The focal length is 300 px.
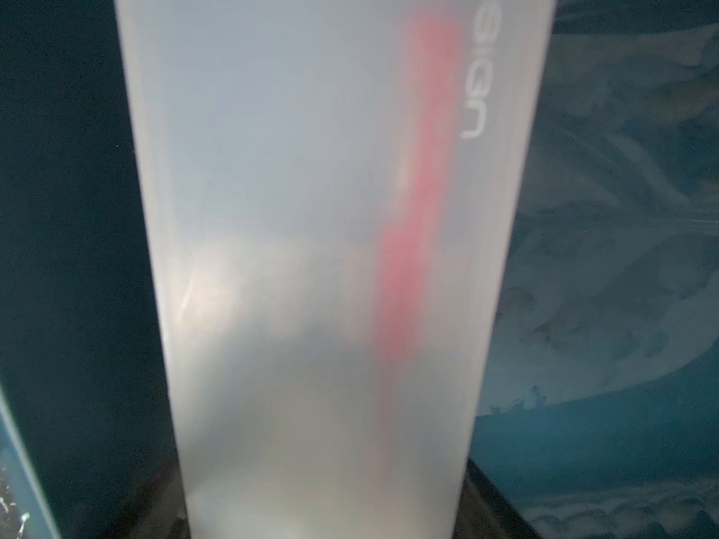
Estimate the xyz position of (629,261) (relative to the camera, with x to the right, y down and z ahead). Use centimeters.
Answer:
(10.5, -0.3, 13.6)

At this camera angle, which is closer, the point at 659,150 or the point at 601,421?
the point at 659,150

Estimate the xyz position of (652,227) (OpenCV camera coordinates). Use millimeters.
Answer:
(111, -15, 134)

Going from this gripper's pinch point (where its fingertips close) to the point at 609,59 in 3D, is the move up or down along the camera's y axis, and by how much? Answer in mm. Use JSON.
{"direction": "up", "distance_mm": 119}

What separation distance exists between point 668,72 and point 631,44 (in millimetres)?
17

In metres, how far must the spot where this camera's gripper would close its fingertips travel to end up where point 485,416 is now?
0.083

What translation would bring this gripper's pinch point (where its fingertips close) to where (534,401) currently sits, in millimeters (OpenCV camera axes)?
(88, 2, 50)

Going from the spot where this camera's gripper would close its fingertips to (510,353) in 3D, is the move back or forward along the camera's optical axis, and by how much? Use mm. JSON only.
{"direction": "forward", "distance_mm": 44}

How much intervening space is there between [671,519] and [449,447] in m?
0.158

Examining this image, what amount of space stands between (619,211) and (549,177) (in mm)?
31

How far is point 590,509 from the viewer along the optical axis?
0.154 metres

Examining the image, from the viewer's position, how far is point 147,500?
58 mm

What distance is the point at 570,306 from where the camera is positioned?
137 millimetres

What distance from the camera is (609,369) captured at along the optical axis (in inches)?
5.71

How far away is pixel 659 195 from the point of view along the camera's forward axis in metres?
0.132

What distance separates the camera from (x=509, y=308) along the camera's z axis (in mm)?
133

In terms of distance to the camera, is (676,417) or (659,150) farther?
(676,417)

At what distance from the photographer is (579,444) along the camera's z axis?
150 millimetres

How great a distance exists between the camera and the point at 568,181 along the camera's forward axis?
0.412ft

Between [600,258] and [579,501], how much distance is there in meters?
0.106

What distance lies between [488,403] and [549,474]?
46 mm

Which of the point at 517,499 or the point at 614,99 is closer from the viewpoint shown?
the point at 614,99

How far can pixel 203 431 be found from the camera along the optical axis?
58 millimetres

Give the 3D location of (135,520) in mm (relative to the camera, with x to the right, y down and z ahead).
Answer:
(-46, 48, 55)
